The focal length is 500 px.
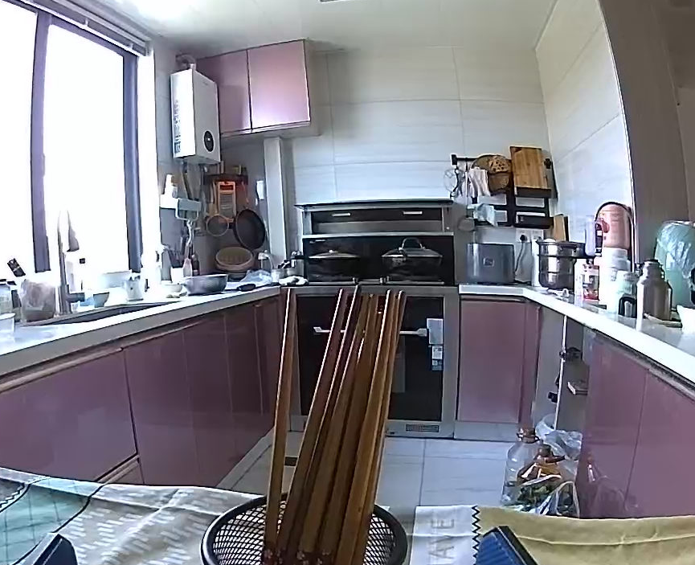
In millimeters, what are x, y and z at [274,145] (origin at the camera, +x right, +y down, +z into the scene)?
(-425, -870, 2989)

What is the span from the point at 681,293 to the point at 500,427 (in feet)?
4.271

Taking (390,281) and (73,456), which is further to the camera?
(390,281)

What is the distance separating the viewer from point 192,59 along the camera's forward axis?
2672 mm

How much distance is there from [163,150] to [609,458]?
2446 mm

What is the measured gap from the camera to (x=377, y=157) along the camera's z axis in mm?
2971

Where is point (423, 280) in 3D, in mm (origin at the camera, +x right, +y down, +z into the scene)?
(394, -16, 2551)

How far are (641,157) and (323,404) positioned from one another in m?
1.832

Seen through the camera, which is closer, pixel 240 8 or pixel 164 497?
pixel 164 497

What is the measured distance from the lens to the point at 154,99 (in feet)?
7.881

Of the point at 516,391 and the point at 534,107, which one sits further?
the point at 534,107

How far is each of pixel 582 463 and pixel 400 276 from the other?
56.99 inches

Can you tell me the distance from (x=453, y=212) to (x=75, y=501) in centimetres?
270.3

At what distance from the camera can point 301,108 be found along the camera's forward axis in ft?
9.073

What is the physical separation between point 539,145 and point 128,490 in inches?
117.10

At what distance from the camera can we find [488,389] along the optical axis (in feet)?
7.869

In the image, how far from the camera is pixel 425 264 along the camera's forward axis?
2562 millimetres

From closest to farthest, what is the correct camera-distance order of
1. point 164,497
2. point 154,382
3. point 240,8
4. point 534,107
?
point 164,497 → point 154,382 → point 240,8 → point 534,107

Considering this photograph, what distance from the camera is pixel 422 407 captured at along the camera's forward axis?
2.461 m

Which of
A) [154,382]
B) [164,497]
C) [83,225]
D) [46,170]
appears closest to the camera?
[164,497]

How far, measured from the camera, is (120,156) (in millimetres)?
2387

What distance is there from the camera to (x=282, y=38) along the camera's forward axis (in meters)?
2.724

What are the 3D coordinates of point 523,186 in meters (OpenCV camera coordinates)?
(1.036, -0.600, 2.767)
